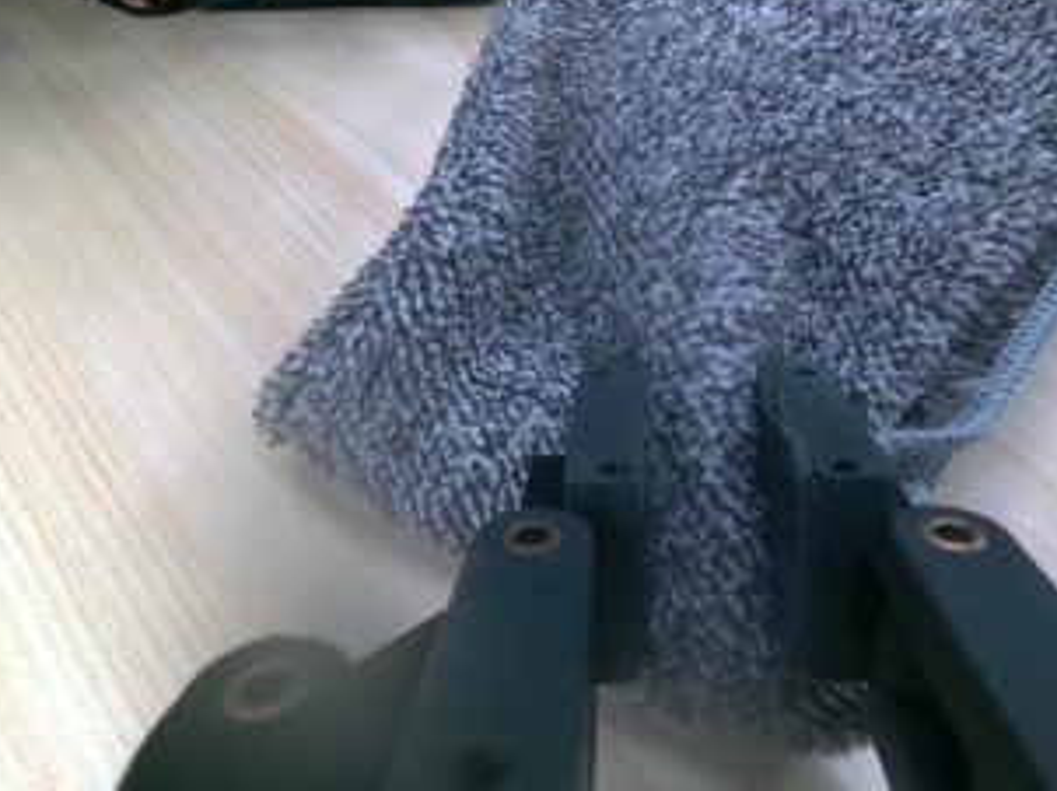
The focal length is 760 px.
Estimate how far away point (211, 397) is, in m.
0.127
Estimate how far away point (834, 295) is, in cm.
9.8
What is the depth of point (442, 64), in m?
0.166
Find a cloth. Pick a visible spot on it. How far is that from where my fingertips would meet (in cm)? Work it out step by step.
Where the fingertips would meet: pixel (689, 414), depth ≈ 11.2 cm
Cloth: pixel (799, 162), depth ≈ 10.7 cm
Forward = object depth − fingertip depth = 10.7 − 11.2 = -0.5 cm
Right of the fingertips ≈ 1.5 cm
Down from the fingertips ≈ -3.6 cm
Distance = √(forward² + right² + down²) = √((-0.5)² + 1.5² + (-3.6)²) = 3.9 cm
